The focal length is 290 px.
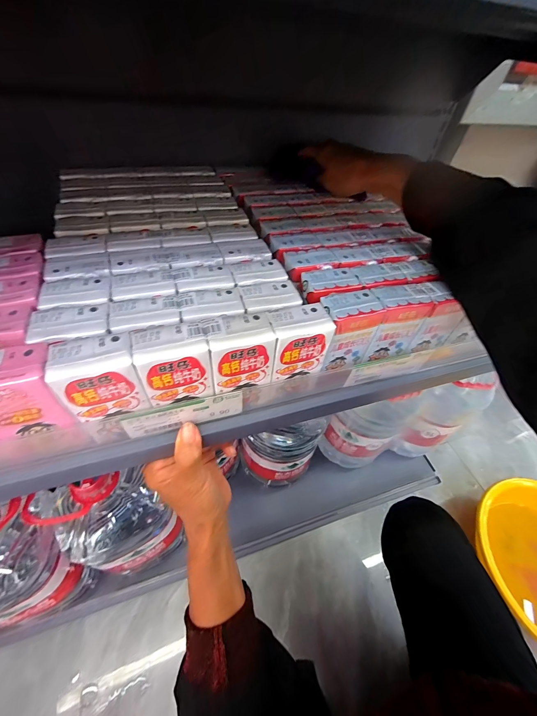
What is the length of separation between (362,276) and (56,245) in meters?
0.287

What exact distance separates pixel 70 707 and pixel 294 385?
0.727 m

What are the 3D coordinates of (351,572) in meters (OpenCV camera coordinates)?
(0.191, 0.495, 0.661)

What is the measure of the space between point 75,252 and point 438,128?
63.9 cm

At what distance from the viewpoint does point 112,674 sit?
0.526 m

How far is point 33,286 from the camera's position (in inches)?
8.91

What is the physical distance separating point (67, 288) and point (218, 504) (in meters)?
0.228

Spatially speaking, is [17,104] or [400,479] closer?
[17,104]

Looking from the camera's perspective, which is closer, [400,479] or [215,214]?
[215,214]

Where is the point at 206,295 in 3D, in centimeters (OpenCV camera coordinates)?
(-5.0, -5.1, 23.3)

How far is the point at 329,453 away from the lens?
2.172 feet

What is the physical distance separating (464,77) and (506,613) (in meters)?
0.805

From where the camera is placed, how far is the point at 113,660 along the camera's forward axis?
1.760ft

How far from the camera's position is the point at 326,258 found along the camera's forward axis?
0.948ft

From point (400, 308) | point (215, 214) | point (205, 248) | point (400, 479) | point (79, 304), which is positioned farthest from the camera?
point (400, 479)

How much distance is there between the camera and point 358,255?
297mm

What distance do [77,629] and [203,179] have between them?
0.851 meters

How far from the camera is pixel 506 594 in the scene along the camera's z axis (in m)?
0.574

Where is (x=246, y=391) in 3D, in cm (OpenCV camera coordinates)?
(-1.9, 2.9, 24.9)

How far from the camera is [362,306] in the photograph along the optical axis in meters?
0.242

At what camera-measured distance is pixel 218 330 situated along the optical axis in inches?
8.20

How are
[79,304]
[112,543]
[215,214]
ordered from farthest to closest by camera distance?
[112,543]
[215,214]
[79,304]

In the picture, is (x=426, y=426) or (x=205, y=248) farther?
(x=426, y=426)
